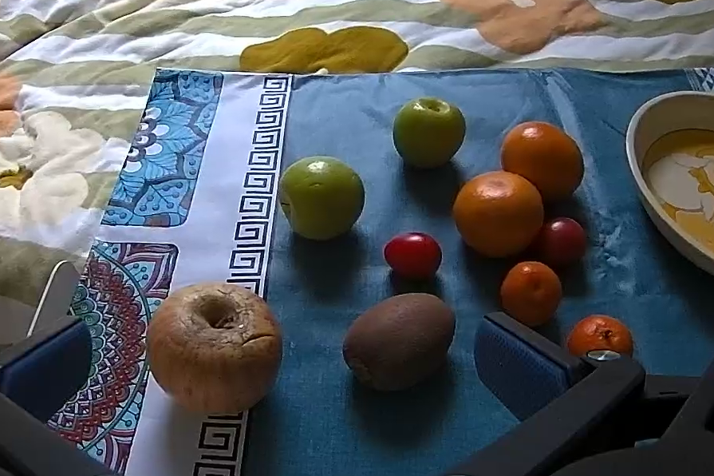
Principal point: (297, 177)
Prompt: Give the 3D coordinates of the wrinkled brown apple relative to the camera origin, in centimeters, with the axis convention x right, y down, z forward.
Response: (-3.2, 7.8, 27.8)

